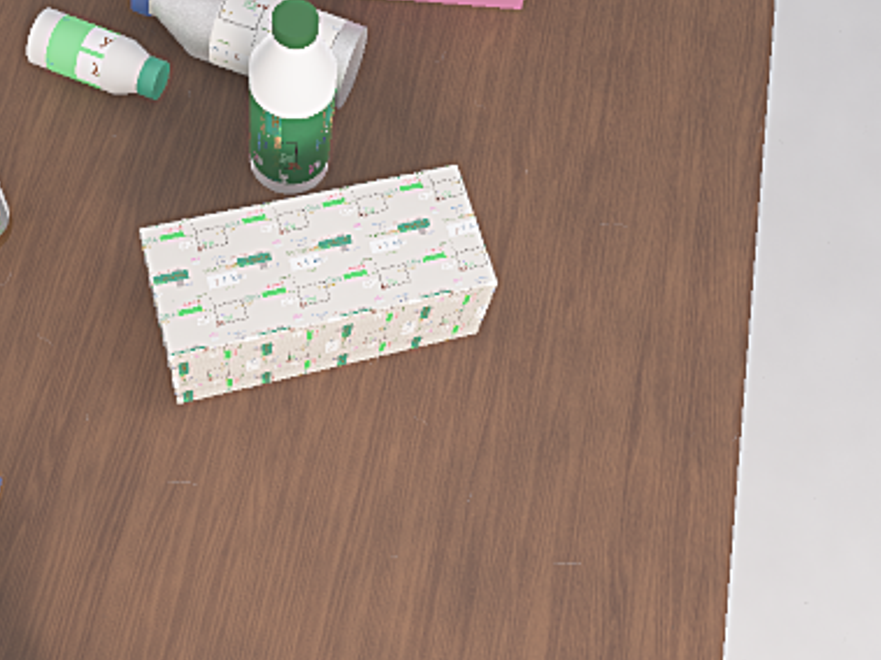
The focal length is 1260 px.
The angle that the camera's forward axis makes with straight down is 23 degrees.
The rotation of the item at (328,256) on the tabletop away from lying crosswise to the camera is 17 degrees.
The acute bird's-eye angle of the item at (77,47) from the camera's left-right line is 20 degrees.
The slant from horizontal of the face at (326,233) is 0 degrees.
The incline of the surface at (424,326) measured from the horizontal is 90 degrees.
